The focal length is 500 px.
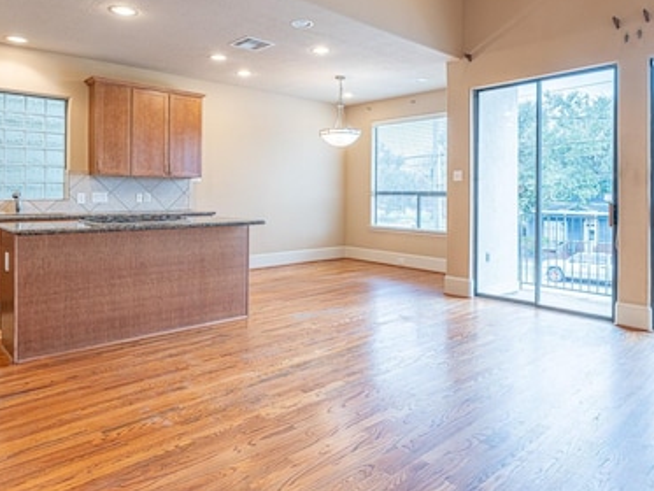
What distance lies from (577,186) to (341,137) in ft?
9.12

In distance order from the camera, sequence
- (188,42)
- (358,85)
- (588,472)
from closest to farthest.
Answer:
1. (588,472)
2. (188,42)
3. (358,85)

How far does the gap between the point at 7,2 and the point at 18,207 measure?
7.17ft

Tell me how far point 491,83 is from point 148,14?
3547mm

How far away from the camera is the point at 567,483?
2.13m

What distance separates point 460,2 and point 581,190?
8.21 ft

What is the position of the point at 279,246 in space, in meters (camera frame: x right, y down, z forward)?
(-0.74, -0.02, 7.99)

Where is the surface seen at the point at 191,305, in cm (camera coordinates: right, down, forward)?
(-115, 50, 440)

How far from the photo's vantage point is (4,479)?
2191 mm

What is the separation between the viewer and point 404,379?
3.23 meters

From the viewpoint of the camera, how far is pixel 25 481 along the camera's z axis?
85.7 inches

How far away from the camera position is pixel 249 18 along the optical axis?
168 inches

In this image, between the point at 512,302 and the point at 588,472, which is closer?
the point at 588,472

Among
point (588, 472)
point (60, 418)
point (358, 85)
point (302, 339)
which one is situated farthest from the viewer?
point (358, 85)

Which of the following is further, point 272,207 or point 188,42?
point 272,207

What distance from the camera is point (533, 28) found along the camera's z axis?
4.84 metres

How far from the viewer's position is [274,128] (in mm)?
7704

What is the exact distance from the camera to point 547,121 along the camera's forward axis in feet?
16.3

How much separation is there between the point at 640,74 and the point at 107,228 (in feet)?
15.2

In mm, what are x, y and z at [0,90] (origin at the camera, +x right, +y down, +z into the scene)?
(-3469, -1673, 5295)

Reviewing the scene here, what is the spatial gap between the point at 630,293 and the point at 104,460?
4305mm

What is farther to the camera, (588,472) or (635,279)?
(635,279)

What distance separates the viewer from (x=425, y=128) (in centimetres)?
752
